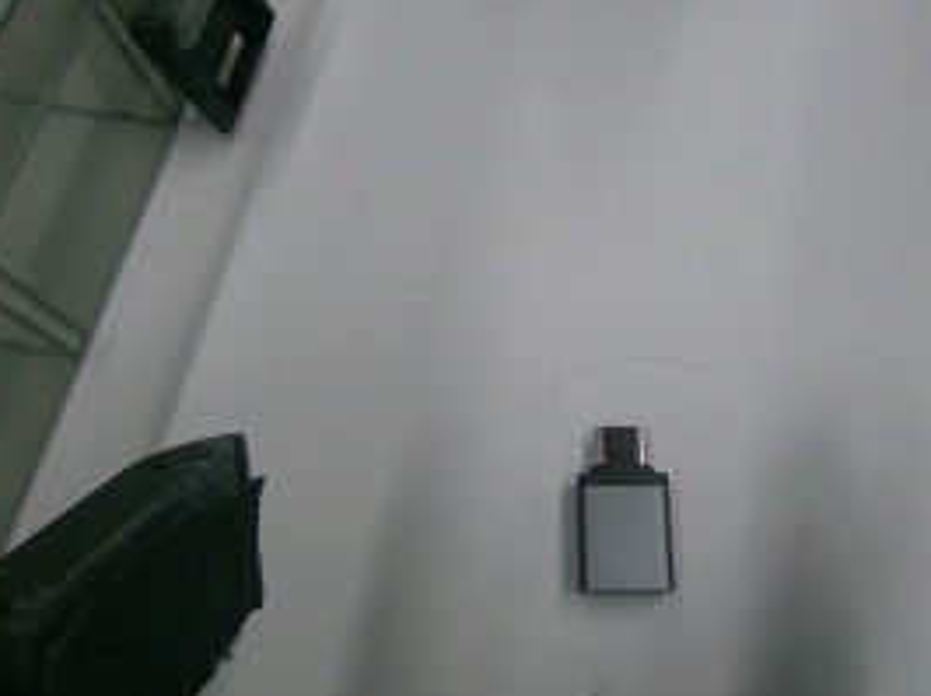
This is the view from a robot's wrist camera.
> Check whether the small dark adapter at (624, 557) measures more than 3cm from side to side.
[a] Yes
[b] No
[b]
